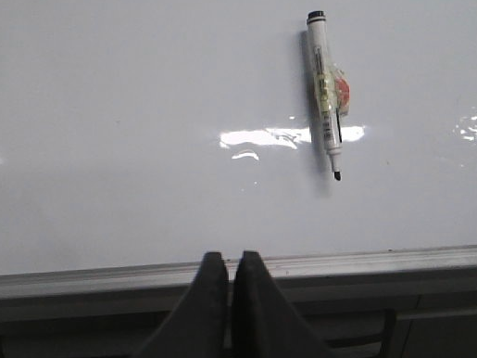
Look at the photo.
1. Tell me which way, left or right, the TCP should go for the white marker.
right
2. would 0.2 metres of forward travel leave the gripper short of the white marker
Yes or no?
yes
3. Along the gripper's pointing direction, how far is the fingertip plane from the whiteboard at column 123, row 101 (metres)?
0.265
